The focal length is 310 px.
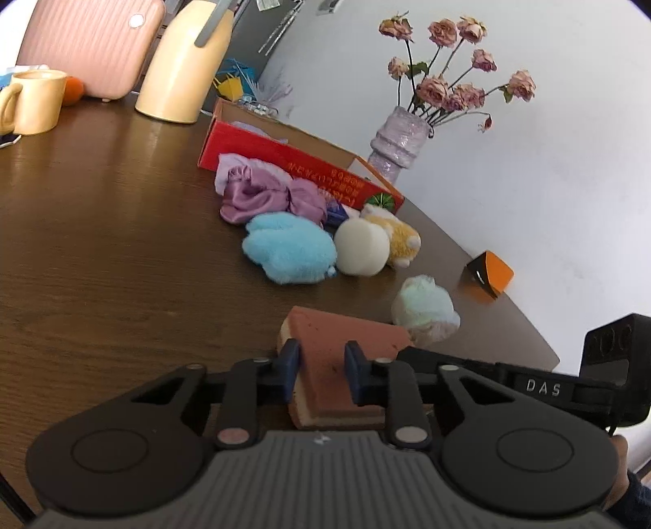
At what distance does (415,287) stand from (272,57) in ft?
10.33

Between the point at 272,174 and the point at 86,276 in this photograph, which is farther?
the point at 272,174

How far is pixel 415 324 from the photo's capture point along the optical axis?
25.9 centimetres

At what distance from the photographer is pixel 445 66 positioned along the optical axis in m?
0.88

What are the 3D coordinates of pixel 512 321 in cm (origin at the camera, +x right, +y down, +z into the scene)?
(39.3, 10.3, 53.9)

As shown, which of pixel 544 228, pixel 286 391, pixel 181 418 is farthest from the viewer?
pixel 544 228

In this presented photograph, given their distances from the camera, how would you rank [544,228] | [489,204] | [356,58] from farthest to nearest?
[356,58] > [489,204] > [544,228]

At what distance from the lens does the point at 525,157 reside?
2.192 feet

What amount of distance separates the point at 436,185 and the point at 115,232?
932 mm

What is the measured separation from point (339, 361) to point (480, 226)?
0.79m

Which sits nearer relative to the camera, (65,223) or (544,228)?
(65,223)

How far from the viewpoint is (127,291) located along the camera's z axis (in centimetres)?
16.8

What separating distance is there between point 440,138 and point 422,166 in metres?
0.12

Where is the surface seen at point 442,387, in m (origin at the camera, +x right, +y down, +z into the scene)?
(0.036, 0.036, 0.084)

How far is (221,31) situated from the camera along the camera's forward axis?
40.2 cm

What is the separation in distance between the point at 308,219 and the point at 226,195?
91 mm

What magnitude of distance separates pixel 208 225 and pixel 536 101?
36.70 inches

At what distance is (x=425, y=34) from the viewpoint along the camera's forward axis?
3.249ft

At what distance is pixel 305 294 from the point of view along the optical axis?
0.871ft

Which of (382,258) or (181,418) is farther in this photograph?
(382,258)

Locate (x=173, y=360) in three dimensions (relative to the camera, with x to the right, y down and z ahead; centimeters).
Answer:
(-8.5, 5.0, 15.2)

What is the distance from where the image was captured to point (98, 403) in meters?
0.11

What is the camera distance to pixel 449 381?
0.265ft
